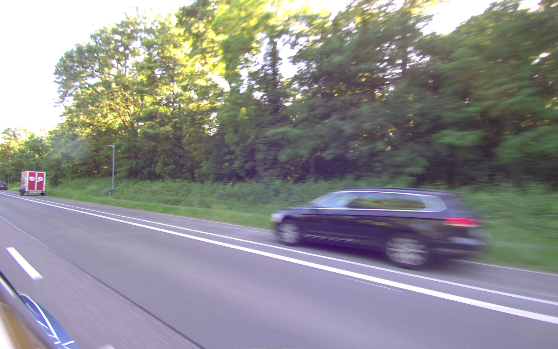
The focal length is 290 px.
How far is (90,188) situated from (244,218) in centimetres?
3103

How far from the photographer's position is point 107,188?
109ft

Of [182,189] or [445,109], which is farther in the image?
[182,189]

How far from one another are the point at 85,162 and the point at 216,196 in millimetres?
34194

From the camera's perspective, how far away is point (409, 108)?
13.9 meters

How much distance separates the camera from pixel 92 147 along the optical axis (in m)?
42.6

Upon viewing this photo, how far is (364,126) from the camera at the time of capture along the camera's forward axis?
554 inches

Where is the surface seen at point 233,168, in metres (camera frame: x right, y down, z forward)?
(-3.11, -0.37, 21.80)

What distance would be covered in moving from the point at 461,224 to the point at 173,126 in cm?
3462

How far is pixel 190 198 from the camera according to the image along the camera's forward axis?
2148 cm

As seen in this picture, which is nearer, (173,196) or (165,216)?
(165,216)

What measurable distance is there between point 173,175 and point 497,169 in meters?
29.9

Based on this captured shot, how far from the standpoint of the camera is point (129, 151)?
39.8 meters

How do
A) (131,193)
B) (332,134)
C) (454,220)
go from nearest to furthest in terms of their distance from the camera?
(454,220)
(332,134)
(131,193)

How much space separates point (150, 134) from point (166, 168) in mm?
4153

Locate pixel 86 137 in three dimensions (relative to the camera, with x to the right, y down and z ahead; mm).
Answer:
(-24437, -4539, 37593)

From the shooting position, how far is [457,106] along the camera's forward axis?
13.7 metres

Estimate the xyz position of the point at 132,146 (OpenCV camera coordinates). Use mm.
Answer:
(-18477, -3478, 37724)

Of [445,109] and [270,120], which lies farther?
[270,120]

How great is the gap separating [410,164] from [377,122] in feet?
8.66

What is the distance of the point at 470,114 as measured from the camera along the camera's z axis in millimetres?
12928

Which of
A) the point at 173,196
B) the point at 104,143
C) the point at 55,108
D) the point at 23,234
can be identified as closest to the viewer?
the point at 23,234

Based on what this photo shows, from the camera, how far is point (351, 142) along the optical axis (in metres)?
14.7
